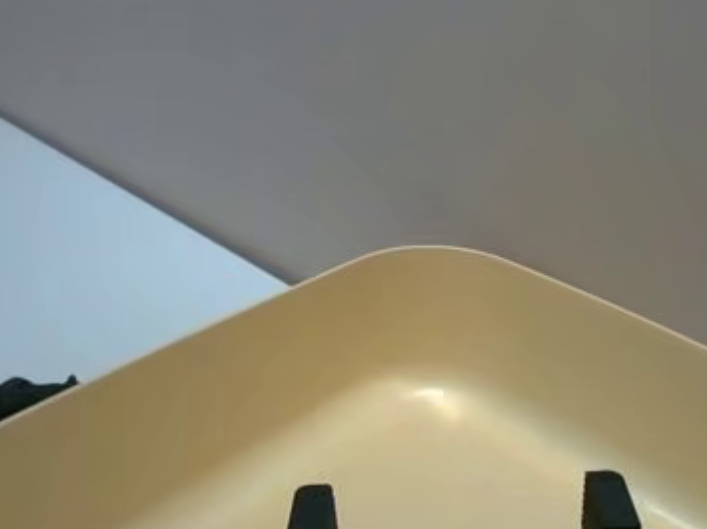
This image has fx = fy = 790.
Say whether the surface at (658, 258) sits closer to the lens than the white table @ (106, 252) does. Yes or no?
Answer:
yes
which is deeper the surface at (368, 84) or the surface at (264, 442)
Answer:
the surface at (368, 84)
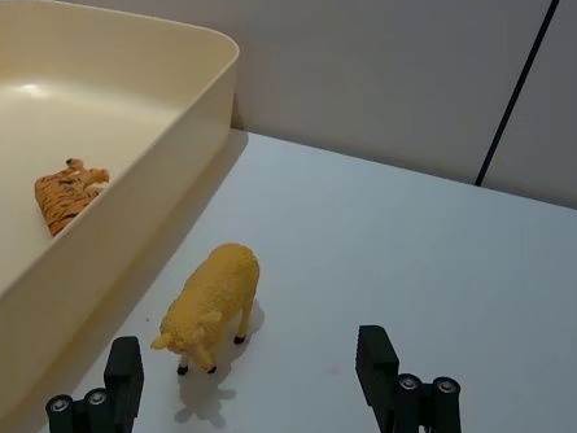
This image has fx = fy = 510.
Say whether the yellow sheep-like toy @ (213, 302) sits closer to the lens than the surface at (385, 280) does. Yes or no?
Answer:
yes
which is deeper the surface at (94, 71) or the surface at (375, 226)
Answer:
the surface at (94, 71)
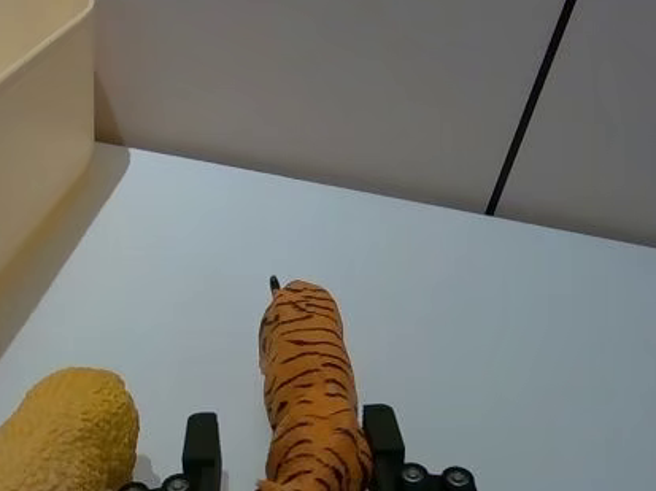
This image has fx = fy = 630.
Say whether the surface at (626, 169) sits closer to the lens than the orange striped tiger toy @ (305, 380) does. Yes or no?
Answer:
no
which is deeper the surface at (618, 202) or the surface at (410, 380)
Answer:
the surface at (618, 202)
